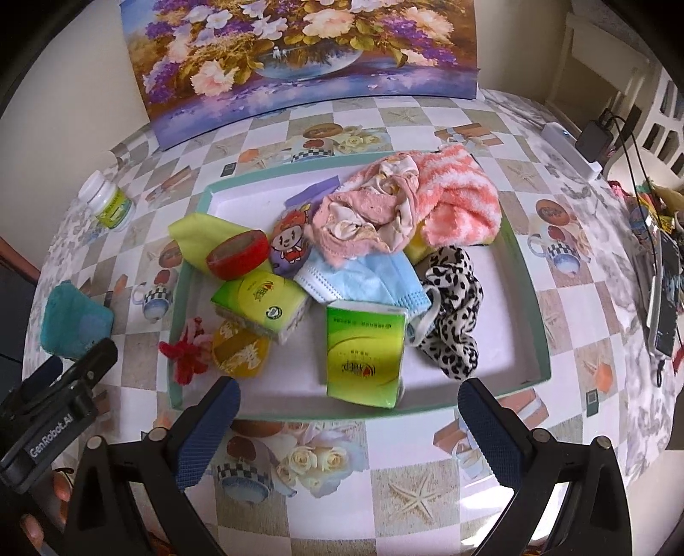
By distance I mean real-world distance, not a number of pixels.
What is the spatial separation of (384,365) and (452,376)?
4.8 centimetres

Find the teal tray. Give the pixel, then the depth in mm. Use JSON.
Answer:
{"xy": [530, 308], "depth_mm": 172}

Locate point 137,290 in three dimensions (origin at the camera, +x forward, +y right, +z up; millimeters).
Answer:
(244, -255, 14)

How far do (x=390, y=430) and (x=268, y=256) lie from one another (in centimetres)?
16.2

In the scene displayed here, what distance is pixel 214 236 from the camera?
0.215 meters

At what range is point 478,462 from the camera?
0.155 meters

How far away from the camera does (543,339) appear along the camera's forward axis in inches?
6.12

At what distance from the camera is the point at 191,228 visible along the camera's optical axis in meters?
0.204

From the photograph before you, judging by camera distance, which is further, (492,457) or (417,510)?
(417,510)

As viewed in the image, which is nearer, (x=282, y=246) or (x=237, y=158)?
(x=282, y=246)

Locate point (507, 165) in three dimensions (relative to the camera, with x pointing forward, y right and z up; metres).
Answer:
(0.256, 0.205, 0.174)

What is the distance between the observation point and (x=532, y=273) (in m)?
0.205

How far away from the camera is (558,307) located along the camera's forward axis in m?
0.190

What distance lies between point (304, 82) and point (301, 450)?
0.482 m

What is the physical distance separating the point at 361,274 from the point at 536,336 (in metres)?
0.145

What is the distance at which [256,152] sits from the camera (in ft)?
0.982

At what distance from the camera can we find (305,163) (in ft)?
0.784
